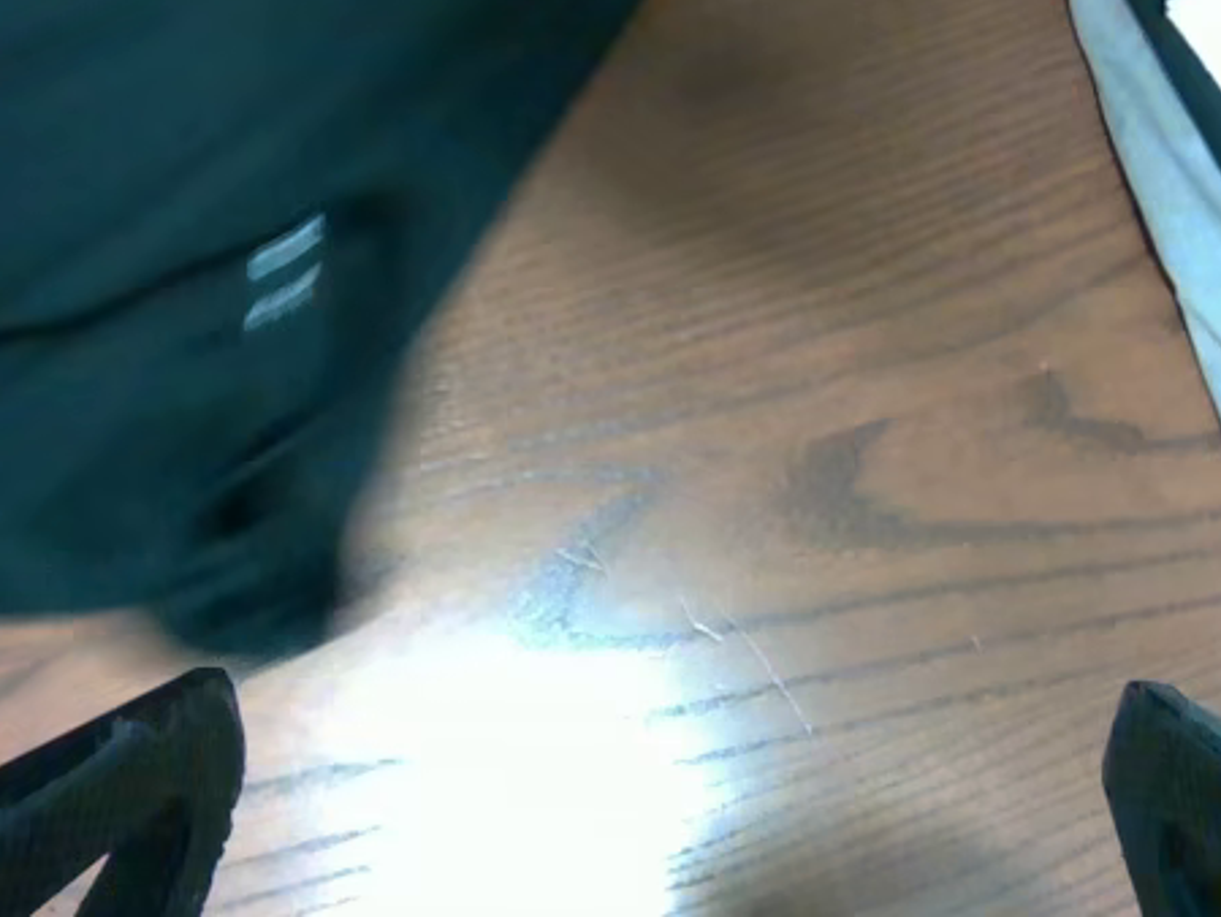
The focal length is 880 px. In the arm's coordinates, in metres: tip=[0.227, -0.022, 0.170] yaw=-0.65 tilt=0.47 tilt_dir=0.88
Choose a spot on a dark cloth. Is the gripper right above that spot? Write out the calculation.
Dark cloth: at (104, 104)
Going straight down, the gripper lands at: (662, 558)
Gap right in the picture ≈ -0.175 m
Gap up in the picture ≈ 0.139 m
Picture right, in the arm's axes = (cos(yaw), sin(yaw)) = (cos(-0.65), sin(-0.65)) = (0.796, -0.605)
Picture up, in the arm's axes = (-sin(yaw), cos(yaw)) = (0.605, 0.796)
Move = gap right · picture right + gap up · picture up = -0.175 · (0.796, -0.605) + 0.139 · (0.605, 0.796) = (-0.055, 0.217) m
Target = tip + move = (0.227, -0.022) + (-0.055, 0.217) = (0.172, 0.195) m
Length of the move = √((-0.055)² + 0.217²) = 0.224 m
Lined up (within 0.02 m)? 0.224 ≥ 0.02, so no
